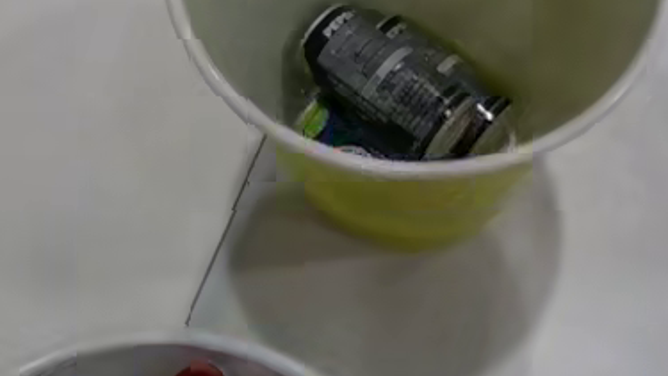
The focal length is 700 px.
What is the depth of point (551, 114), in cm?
40.1
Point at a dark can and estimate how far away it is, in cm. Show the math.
Pixel: (417, 93)
Edges: (372, 125), (444, 46)
Apparent span = √((444 - 372)² + (125 - 46)²) = 107 px
Physical span ≈ 6.7 cm
Depth = focal length × physical span / apparent span = 700 × 6.7 / 107 = 43.8 cm
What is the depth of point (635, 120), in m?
0.50
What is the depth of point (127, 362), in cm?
25.1
